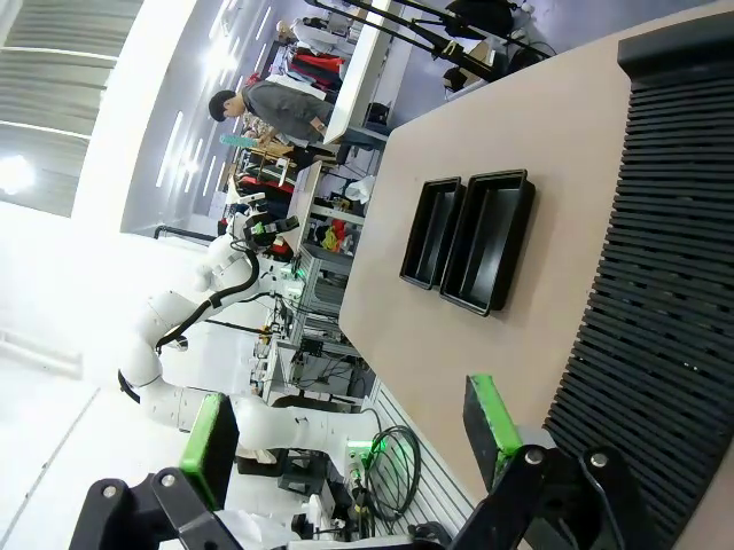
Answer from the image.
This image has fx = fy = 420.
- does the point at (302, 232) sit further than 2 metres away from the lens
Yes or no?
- yes
